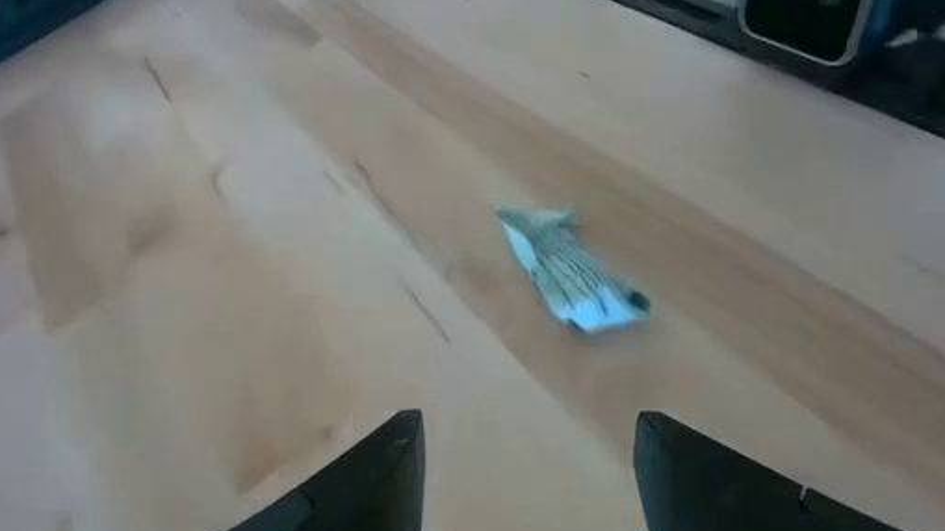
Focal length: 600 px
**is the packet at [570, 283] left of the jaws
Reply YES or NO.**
NO

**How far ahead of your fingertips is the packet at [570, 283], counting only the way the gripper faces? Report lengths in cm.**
6.9 cm

